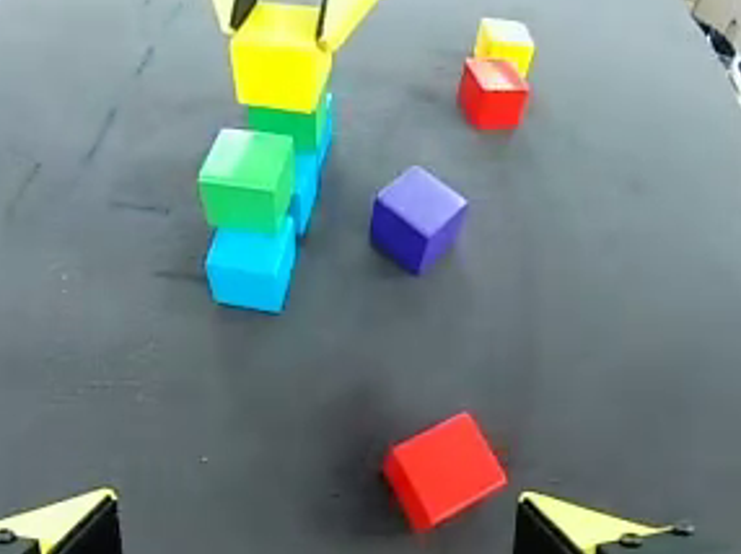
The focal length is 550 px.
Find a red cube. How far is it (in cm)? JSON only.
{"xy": [436, 472], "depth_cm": 17.3}
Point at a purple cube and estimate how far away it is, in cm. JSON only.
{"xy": [421, 210], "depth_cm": 22.7}
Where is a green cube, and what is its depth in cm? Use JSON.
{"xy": [247, 179], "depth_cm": 19.8}
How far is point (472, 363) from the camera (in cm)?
22.5
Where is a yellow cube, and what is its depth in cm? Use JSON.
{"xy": [281, 68], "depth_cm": 18.2}
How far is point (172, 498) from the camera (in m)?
0.20
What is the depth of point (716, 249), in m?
0.26
